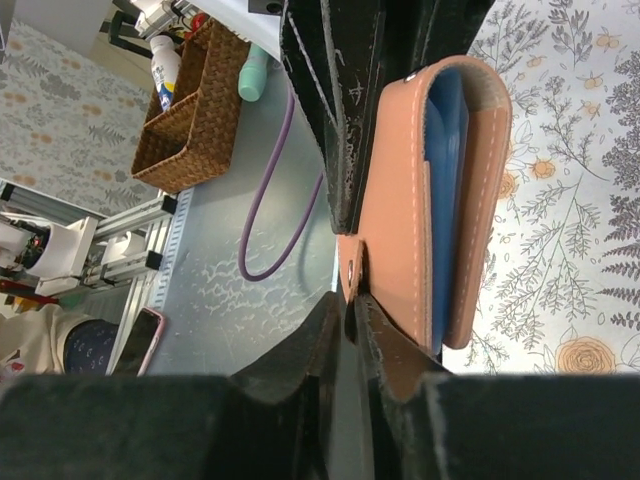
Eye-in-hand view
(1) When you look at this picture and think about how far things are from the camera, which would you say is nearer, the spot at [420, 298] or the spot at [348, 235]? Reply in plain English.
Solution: Between the spot at [420, 298] and the spot at [348, 235], the one that comes first in depth is the spot at [420, 298].
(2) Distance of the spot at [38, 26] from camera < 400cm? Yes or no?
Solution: Yes
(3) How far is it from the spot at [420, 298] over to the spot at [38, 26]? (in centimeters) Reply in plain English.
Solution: The real-world distance between the spot at [420, 298] and the spot at [38, 26] is approximately 246.2cm.
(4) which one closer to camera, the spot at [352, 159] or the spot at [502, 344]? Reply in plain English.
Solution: Of the spot at [352, 159] and the spot at [502, 344], the one in front from the camera's view is the spot at [352, 159].
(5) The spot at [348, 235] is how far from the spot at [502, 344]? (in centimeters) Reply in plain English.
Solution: Taking depth into account, the spot at [502, 344] and the spot at [348, 235] are 25.0cm apart.
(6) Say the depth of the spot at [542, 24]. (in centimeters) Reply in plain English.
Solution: The camera sees the spot at [542, 24] at a depth of 44.1cm.
